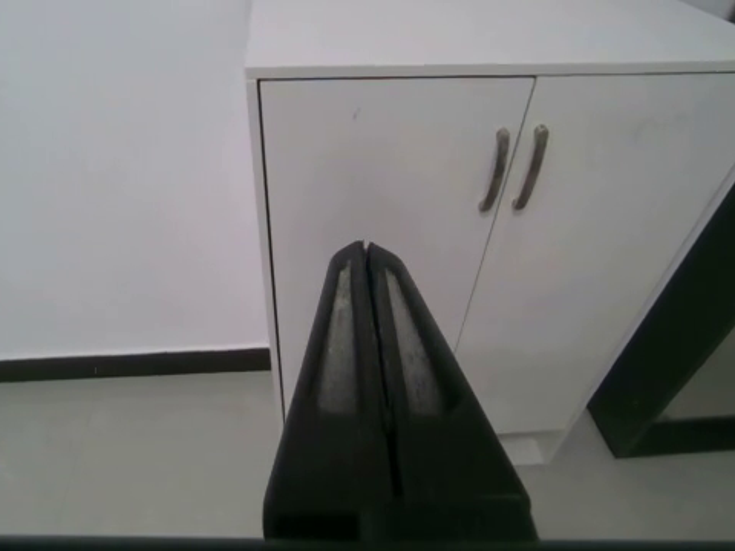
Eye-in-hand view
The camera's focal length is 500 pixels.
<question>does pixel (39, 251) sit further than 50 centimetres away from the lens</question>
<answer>yes</answer>
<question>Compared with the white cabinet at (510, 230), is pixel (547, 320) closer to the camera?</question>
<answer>no</answer>
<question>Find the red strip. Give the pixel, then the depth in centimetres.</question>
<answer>no red strip visible</answer>
